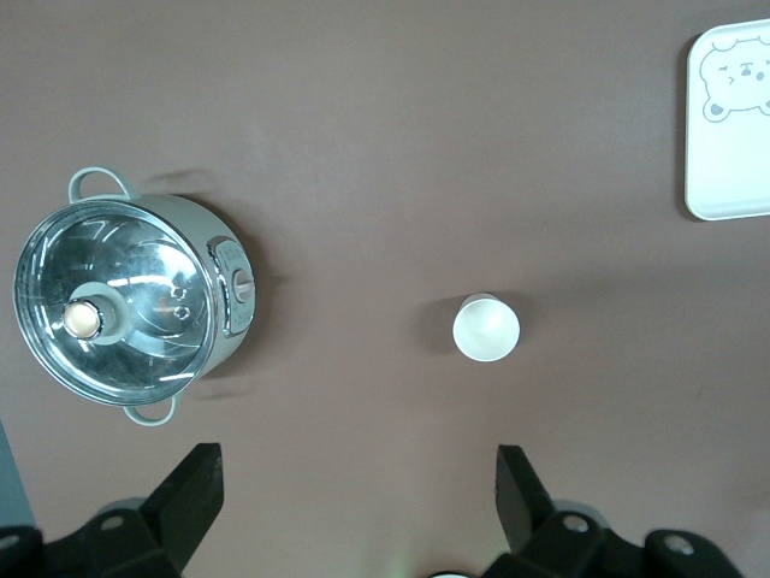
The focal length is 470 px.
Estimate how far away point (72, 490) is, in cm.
72.9
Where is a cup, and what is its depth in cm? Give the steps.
Location: (485, 330)
Edge pixels: (457, 314), (515, 343)
Apparent size = sqrt((515 - 457)^2 + (343 - 314)^2) = 65 px
Actual size ≈ 7.6 cm
Distance from the camera = focal length * actual size / apparent size = 470 * 7.6 / 65 = 55.0 cm
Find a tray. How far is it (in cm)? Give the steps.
Location: (728, 63)
Edge pixels: (727, 25), (727, 218)
Apparent size = 218 - 25 = 193 px
Actual size ≈ 22.3 cm
Distance from the camera = focal length * actual size / apparent size = 470 * 22.3 / 193 = 54.3 cm
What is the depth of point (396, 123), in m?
0.586
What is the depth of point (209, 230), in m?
0.551
